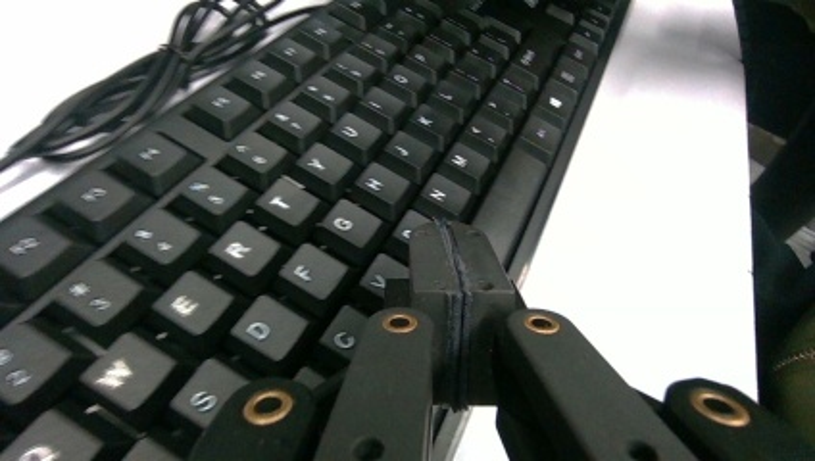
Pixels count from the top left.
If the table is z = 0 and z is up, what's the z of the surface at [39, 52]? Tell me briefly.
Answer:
The surface at [39, 52] is 0.0 cm above the table.
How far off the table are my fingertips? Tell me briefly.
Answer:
To bring its tips level with the table, the hand must descend 2.7 cm.
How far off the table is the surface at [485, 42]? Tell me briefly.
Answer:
Relative to the table, the height of the surface at [485, 42] is 1.9 cm.
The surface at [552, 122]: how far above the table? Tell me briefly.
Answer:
Relative to the table, the height of the surface at [552, 122] is 1.6 cm.
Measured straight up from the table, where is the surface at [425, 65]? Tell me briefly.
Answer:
The surface at [425, 65] is 2.0 cm above the table.
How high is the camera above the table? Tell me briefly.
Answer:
The lens's height over the table is 12.0 cm.
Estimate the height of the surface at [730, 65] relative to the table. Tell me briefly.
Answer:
Relative to the table, the height of the surface at [730, 65] is 0.0 cm.
